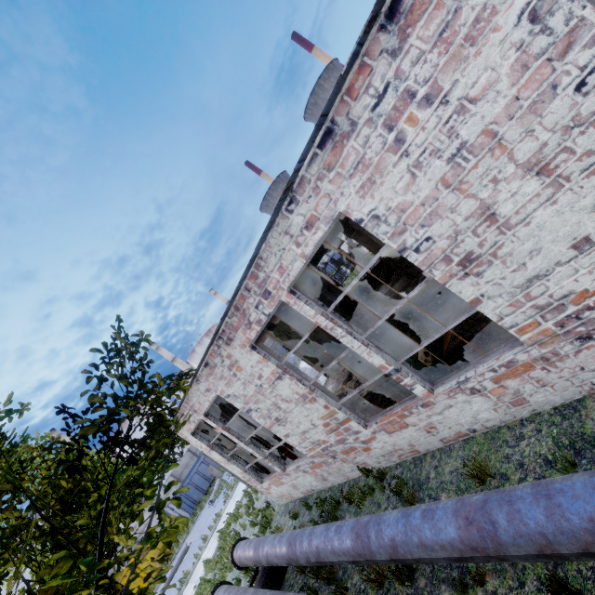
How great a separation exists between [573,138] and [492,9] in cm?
135

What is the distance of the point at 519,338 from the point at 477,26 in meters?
3.58

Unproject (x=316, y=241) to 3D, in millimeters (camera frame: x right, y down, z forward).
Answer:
(282, -831, 4395)

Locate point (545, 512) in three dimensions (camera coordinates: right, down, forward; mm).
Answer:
(2144, 1862, 2574)

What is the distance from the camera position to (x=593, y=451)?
145 inches

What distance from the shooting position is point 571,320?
3672 mm

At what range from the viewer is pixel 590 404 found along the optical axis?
402 centimetres

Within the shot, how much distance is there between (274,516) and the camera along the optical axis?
35.8 feet

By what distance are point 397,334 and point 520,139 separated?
395 cm

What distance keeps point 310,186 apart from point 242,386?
532cm

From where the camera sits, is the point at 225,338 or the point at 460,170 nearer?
the point at 460,170

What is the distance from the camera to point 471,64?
2.76 metres

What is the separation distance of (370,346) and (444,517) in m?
2.52

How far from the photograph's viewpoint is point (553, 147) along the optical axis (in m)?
2.86

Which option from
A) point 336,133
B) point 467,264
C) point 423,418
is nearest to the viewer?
point 336,133

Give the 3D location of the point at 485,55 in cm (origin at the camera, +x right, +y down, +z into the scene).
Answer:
(170, -219, 269)

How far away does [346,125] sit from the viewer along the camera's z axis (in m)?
3.41

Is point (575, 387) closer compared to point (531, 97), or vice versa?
point (531, 97)

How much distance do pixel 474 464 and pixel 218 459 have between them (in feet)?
29.8

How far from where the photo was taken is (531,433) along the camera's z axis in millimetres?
4488

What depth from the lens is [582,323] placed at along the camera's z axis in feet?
12.0

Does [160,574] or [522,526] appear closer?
[522,526]

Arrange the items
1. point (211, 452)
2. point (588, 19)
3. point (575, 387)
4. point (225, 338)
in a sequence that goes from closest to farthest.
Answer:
point (588, 19) → point (575, 387) → point (225, 338) → point (211, 452)
